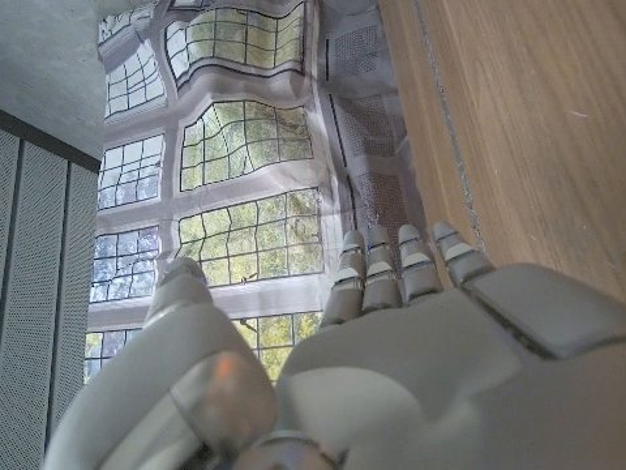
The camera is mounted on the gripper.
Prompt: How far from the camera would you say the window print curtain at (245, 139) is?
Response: 0.625 m, roughly.

